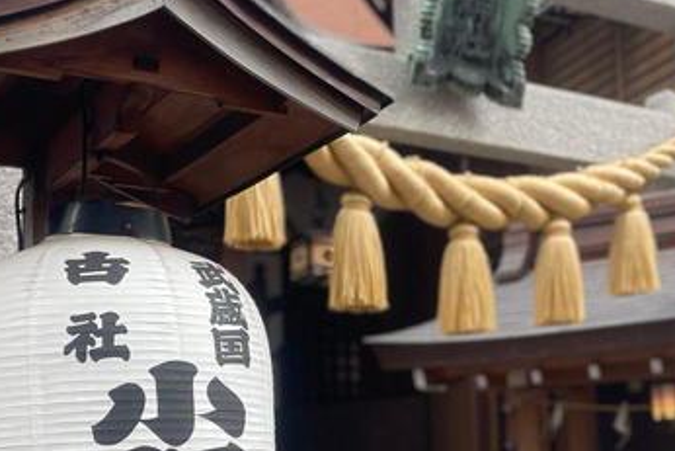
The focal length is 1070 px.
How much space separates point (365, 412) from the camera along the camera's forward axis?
11594 mm

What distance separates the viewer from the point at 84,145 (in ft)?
7.78

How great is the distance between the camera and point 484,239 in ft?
36.0

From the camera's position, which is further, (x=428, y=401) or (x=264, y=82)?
(x=428, y=401)

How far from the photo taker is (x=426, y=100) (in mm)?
4316

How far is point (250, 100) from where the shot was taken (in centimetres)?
229

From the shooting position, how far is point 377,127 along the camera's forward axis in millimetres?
4204

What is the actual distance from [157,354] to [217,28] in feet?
2.12

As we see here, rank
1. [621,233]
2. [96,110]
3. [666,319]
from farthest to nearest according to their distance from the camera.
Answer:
1. [666,319]
2. [621,233]
3. [96,110]

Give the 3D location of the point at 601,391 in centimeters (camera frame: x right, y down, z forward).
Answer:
(209, 131, 831)

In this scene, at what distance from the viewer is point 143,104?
2.32 metres

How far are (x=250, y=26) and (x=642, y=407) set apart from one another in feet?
20.0

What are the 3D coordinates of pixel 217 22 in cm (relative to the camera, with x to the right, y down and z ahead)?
(-23, -39, 214)

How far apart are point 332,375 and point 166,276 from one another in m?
9.93

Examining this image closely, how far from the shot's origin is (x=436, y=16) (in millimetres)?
4295

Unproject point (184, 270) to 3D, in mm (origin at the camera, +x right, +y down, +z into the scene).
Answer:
(-316, 95, 2253)

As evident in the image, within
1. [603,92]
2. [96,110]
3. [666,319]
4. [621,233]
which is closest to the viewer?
[96,110]

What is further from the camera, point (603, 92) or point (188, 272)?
point (603, 92)

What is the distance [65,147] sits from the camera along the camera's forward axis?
2495 millimetres

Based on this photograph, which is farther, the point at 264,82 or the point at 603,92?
the point at 603,92

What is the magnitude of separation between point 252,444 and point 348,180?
189 cm

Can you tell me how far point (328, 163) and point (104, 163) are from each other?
1.39 meters

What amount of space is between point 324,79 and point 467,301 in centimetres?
221
